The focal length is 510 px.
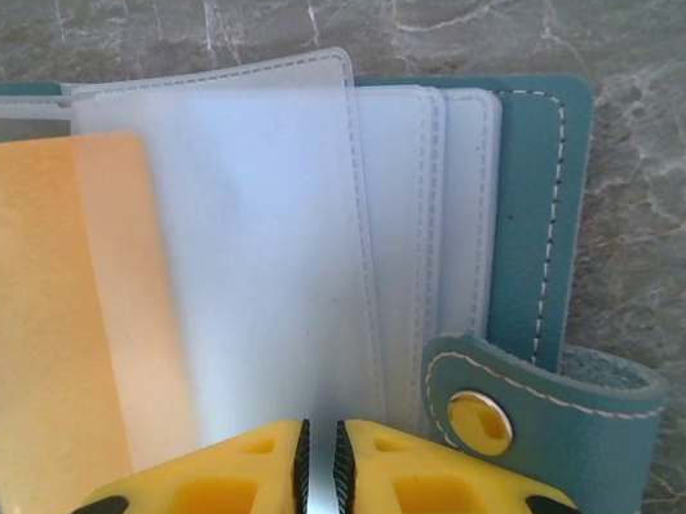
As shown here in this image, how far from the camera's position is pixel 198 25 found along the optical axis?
0.318ft

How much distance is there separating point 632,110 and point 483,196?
25 millimetres

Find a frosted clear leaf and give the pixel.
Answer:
(268,243)

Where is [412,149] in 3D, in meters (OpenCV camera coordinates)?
(0.011, -0.018, 0.082)

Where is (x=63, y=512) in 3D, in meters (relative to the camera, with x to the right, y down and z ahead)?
(-0.053, 0.048, 0.093)

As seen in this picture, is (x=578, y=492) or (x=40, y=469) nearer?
(x=578, y=492)

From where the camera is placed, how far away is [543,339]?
8.0cm

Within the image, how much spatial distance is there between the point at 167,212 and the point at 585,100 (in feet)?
0.247

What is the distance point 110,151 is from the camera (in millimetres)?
92

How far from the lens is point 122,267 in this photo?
9.5 cm

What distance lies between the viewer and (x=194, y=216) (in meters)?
0.096

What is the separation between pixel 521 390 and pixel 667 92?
49mm

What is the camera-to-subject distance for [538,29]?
0.079 m

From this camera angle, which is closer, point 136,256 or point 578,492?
point 578,492

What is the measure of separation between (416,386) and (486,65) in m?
0.055

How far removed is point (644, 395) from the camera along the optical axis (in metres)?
0.068

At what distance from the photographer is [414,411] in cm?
8.9
